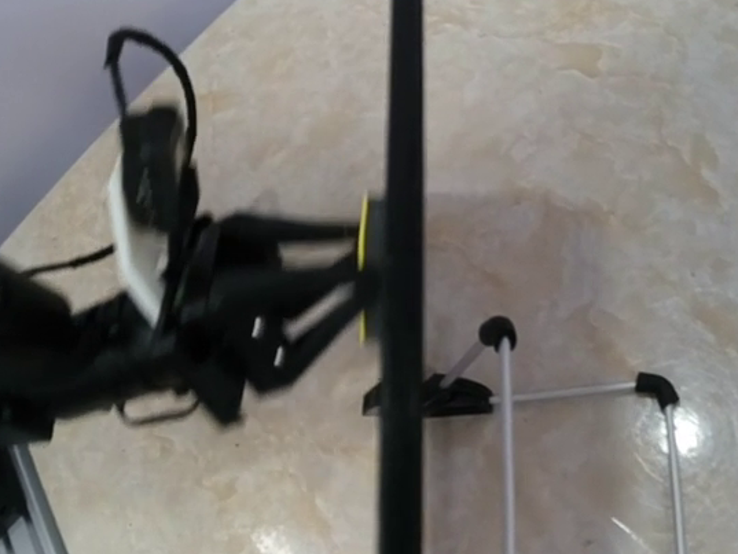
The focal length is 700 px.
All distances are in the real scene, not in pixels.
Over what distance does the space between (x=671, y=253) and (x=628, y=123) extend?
94 mm

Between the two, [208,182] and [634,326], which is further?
[208,182]

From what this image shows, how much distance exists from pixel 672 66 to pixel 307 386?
1.027 feet

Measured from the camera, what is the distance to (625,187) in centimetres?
40.3

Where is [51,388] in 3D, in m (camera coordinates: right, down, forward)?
(-0.164, 0.057, 0.342)

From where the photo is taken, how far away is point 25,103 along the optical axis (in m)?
0.64

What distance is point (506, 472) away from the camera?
0.37 metres

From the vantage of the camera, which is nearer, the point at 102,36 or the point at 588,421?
the point at 588,421

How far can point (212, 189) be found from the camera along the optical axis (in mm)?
555

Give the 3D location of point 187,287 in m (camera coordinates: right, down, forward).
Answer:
(-0.085, 0.005, 0.322)

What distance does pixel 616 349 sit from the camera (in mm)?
369

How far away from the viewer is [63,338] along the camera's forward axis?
0.33 meters

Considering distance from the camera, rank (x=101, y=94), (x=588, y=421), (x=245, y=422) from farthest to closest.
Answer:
(x=101, y=94) → (x=245, y=422) → (x=588, y=421)

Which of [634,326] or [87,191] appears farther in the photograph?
[87,191]

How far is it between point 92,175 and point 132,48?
0.449 ft

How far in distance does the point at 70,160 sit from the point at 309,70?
0.31 meters

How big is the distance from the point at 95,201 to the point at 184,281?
34.6cm

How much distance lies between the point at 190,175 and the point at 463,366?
191 mm

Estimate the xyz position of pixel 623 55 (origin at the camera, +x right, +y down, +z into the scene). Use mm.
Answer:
(169, -147, 439)

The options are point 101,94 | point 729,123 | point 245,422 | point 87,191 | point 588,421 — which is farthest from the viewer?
point 101,94

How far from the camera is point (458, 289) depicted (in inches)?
16.75

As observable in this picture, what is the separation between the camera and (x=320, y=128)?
52.9 centimetres

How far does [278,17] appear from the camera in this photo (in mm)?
608
